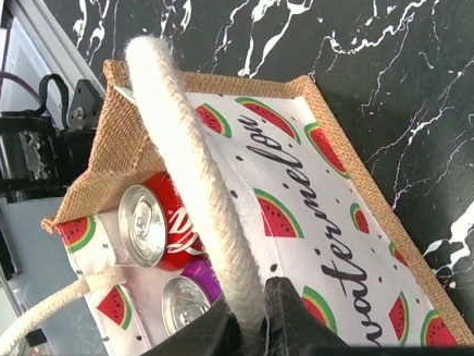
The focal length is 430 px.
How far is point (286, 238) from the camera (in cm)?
19.6
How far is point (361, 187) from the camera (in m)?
0.293
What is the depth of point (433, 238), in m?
0.274
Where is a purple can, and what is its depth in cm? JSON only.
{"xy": [200, 270], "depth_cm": 26.0}
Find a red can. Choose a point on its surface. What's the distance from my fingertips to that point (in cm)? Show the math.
Where the fingertips would meet: pixel (259, 284), depth: about 14.9 cm
Red can: pixel (159, 236), depth: about 26.2 cm
Ahead = object depth - fingertip depth = 26.2 - 14.9 = 11.3 cm
Right of the fingertips: about -6.7 cm
Down from the fingertips: about -1.6 cm
Distance = sqrt(ahead^2 + right^2 + down^2) = sqrt(11.3^2 + (-6.7)^2 + (-1.6)^2) = 13.2 cm
